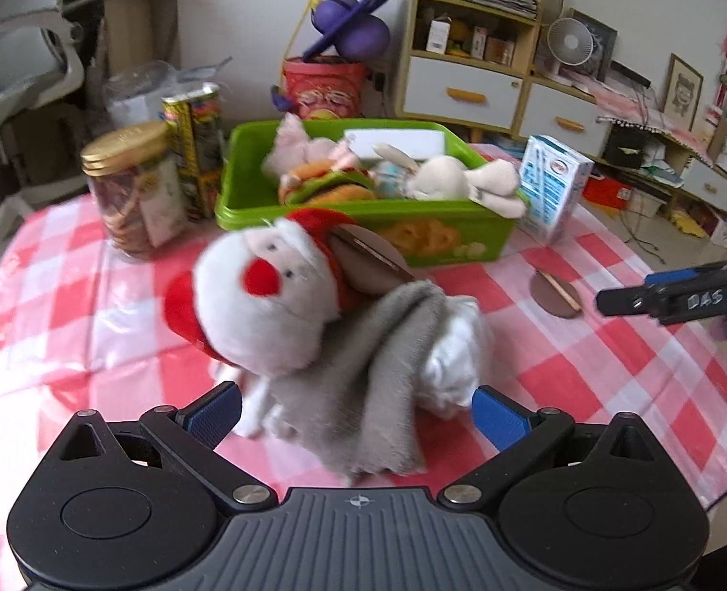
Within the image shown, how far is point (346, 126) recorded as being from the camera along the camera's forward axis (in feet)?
1.250

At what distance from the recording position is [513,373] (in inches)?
8.90

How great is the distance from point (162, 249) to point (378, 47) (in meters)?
0.921

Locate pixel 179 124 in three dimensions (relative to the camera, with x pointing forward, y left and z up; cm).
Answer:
(25.4, 15.7, 14.8)

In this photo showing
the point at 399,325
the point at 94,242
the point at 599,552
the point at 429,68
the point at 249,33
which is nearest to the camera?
the point at 599,552

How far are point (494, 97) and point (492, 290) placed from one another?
0.934 meters

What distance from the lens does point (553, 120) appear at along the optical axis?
968 mm

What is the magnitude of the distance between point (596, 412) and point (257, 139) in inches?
16.31

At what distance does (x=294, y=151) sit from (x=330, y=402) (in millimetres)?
249

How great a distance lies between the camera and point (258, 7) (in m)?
0.902

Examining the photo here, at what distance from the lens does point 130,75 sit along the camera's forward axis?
74.2 cm

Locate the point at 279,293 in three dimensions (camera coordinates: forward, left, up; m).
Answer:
(0.154, 0.037, 0.001)

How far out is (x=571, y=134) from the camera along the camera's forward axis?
3.276ft

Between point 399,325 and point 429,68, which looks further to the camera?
point 429,68

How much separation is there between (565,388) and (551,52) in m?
1.249

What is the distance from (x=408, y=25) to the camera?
30.99 inches

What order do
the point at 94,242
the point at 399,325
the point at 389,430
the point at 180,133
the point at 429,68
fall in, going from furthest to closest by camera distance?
the point at 429,68 → the point at 94,242 → the point at 180,133 → the point at 399,325 → the point at 389,430

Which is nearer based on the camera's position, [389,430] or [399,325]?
[389,430]

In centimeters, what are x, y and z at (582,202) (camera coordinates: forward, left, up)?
(117.3, -84.9, 36.6)

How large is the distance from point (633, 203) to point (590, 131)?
435 mm

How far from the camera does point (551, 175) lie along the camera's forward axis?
311 millimetres

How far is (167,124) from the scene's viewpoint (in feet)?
0.818
